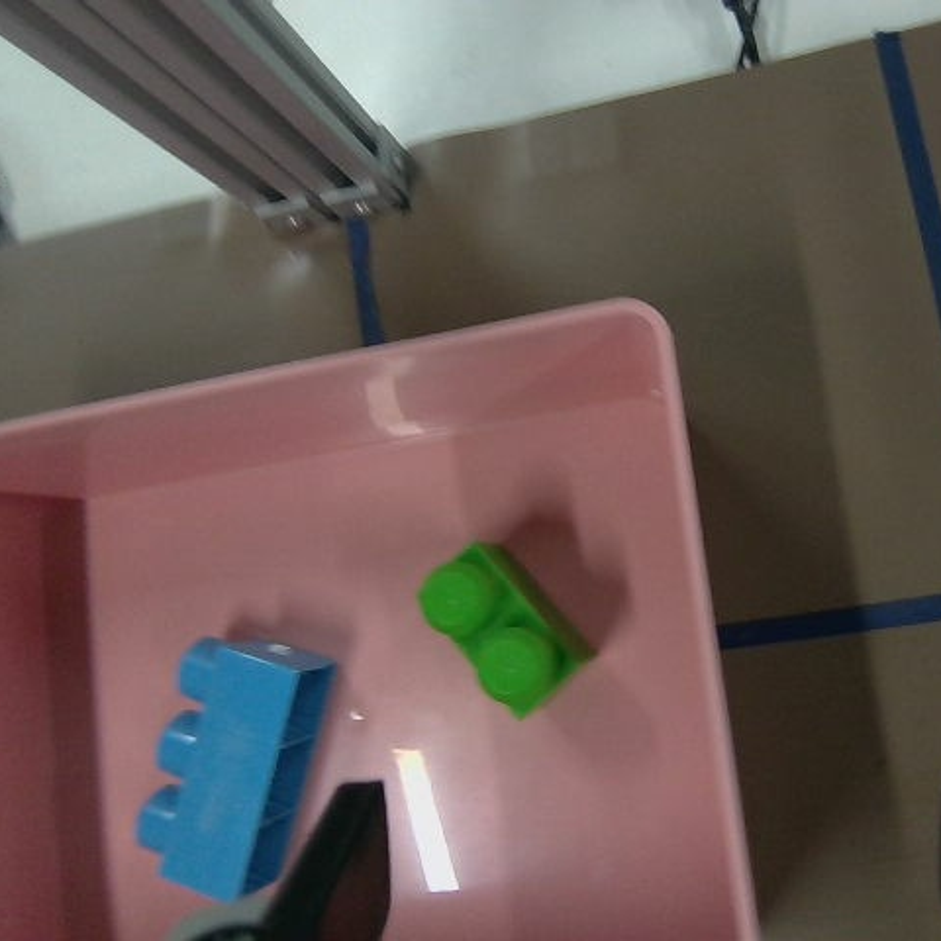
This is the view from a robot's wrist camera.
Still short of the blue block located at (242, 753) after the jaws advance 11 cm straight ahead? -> yes
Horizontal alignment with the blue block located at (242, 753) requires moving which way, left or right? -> left
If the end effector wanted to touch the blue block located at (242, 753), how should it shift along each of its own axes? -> left by 15.1 cm, down by 7.2 cm, forward by 18.7 cm
